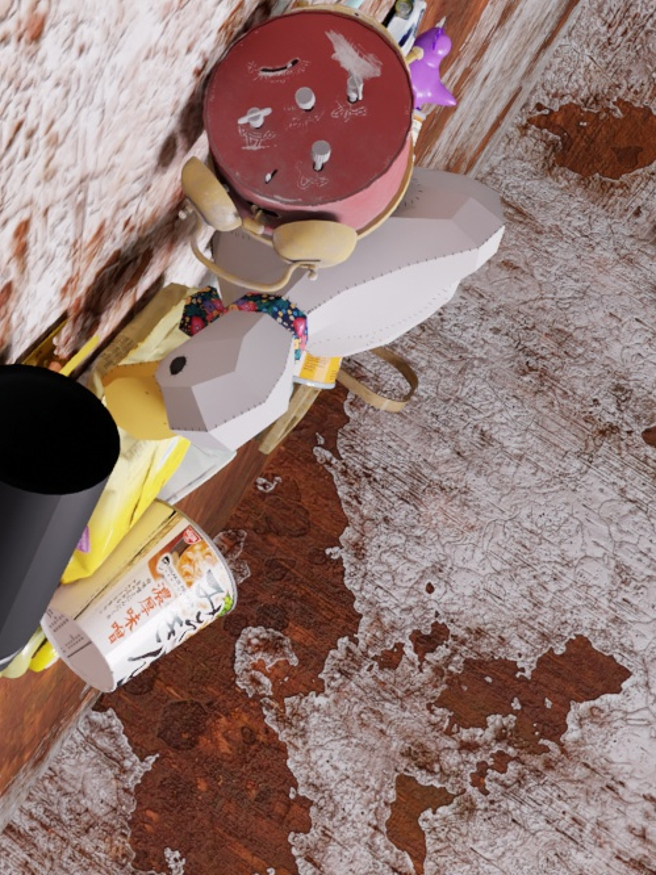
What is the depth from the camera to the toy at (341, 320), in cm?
75.0
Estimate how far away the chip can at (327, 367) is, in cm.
92.0
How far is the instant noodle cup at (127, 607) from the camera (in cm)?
97.2
